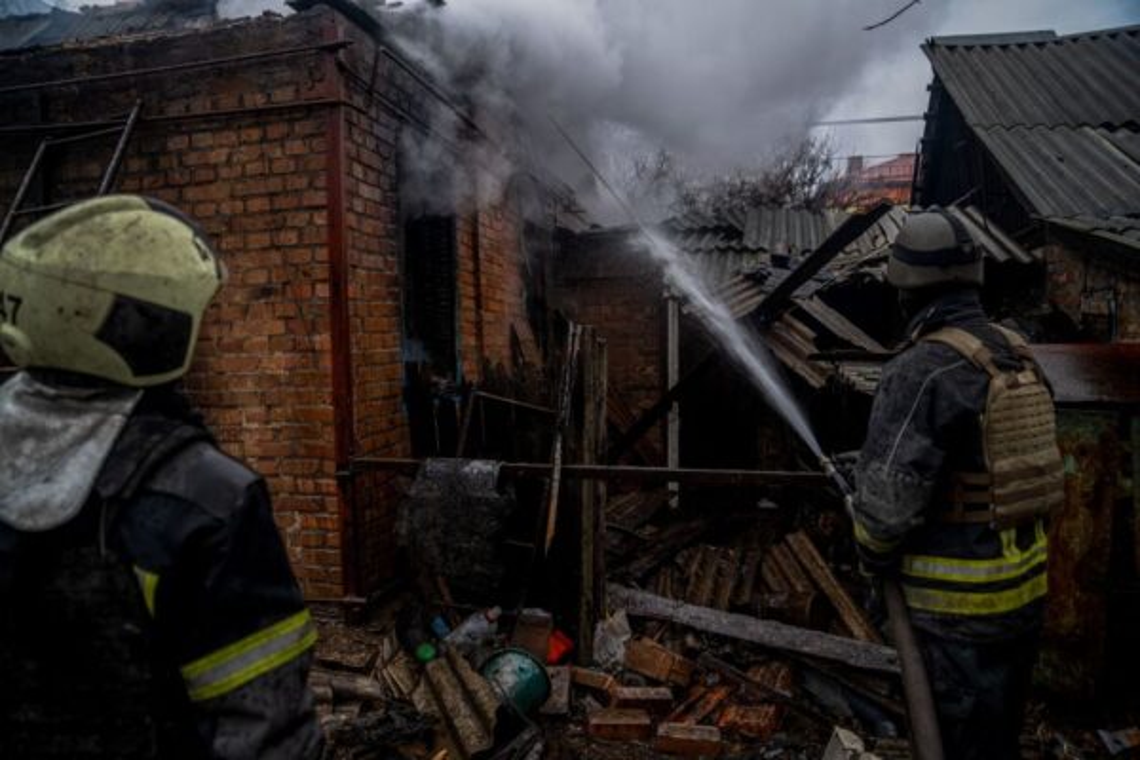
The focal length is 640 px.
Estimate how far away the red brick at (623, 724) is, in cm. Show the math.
Edges: (586, 724), (653, 724)
Actual span: about 36.5 cm
Span in the image = 653 - 586 = 67 px
Distance from the camera = focal length * actual span / span in the image = 640 * 36.5 / 67 = 348.7 cm
